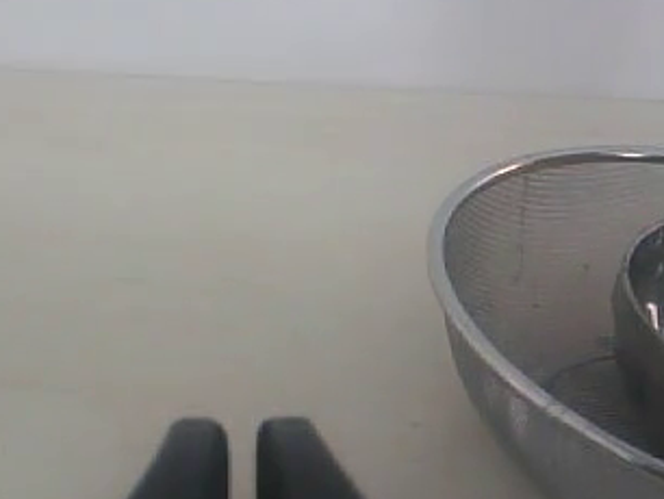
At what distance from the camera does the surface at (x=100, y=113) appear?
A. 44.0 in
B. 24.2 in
B
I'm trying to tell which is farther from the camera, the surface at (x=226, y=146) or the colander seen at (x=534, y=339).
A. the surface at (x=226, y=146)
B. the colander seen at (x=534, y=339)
A
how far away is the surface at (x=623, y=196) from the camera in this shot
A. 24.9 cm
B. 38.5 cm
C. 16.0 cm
B
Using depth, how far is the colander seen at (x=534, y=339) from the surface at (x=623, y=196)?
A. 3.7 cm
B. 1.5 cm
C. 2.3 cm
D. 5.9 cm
D
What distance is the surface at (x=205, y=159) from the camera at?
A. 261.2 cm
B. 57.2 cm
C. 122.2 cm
B
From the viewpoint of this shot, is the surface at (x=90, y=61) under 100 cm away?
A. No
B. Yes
B
